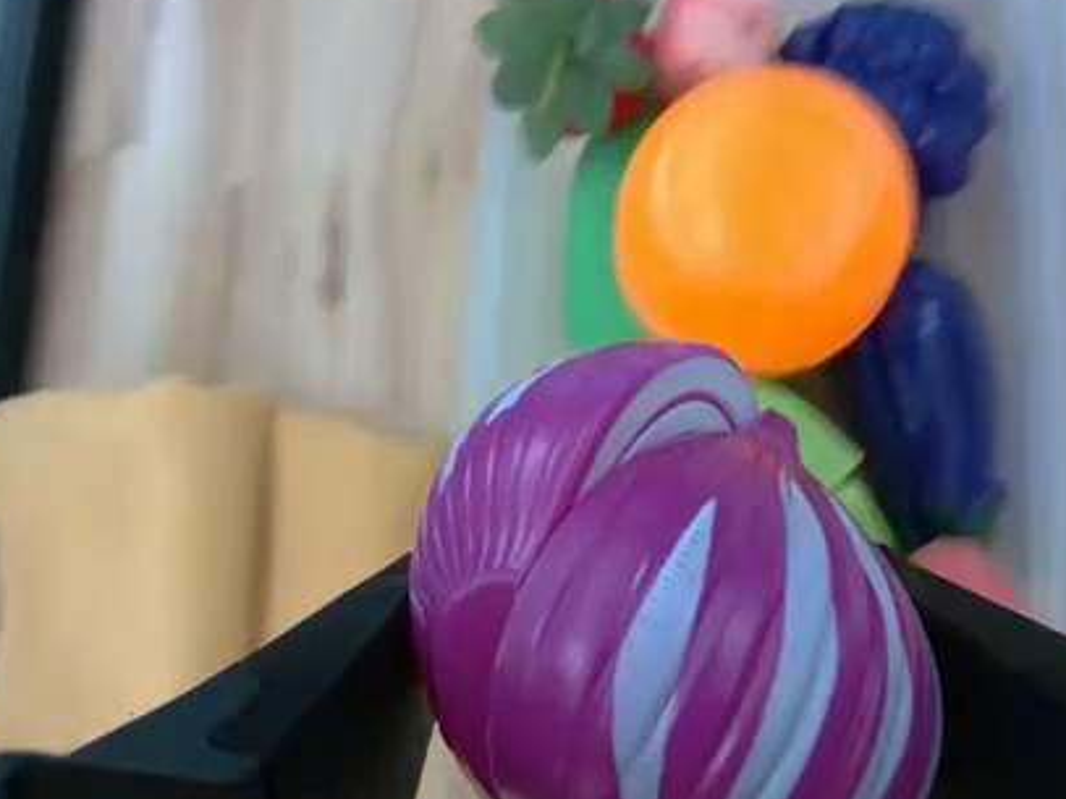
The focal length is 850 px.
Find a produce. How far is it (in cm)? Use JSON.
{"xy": [671, 640], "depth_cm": 6.4}
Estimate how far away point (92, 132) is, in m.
0.336
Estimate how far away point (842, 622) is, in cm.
6.7
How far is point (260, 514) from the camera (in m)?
0.251
